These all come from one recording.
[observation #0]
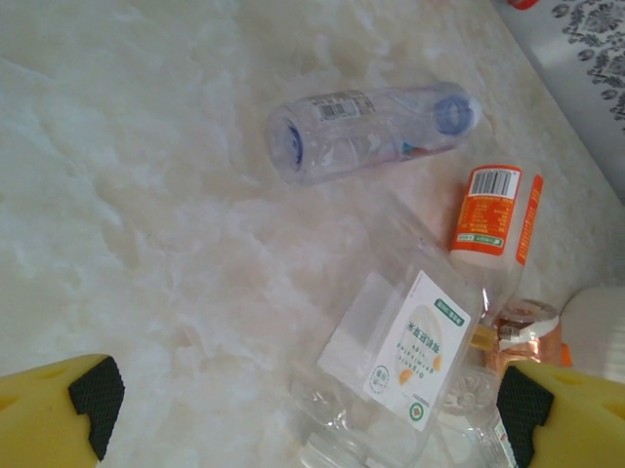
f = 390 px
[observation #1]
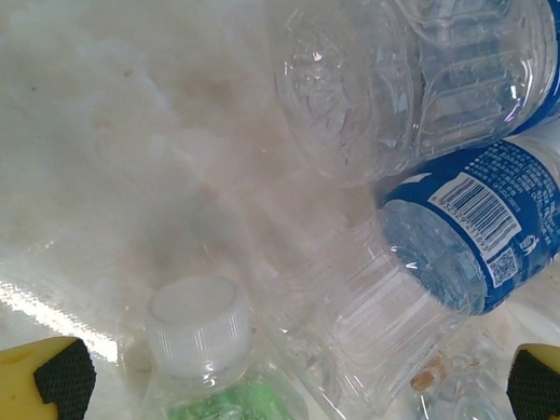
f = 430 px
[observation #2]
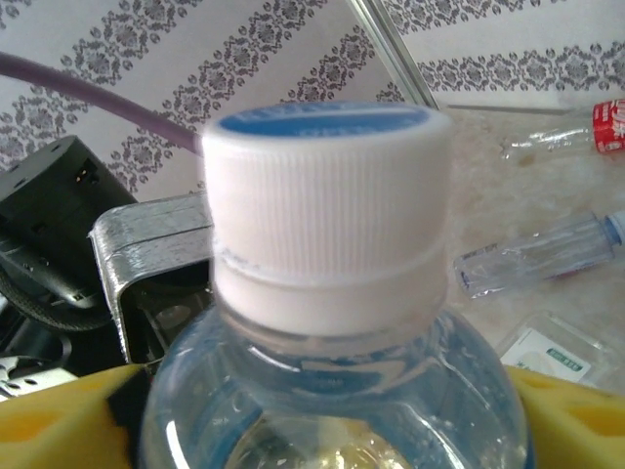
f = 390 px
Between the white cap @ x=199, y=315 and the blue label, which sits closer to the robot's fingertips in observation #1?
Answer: the white cap
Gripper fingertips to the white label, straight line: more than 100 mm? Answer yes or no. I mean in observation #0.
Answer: yes
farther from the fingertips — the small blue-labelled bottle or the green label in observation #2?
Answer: the green label
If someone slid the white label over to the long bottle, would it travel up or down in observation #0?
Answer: up
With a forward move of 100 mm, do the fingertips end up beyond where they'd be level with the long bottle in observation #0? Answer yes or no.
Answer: no
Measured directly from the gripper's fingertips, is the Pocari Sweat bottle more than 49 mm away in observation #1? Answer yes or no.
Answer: yes
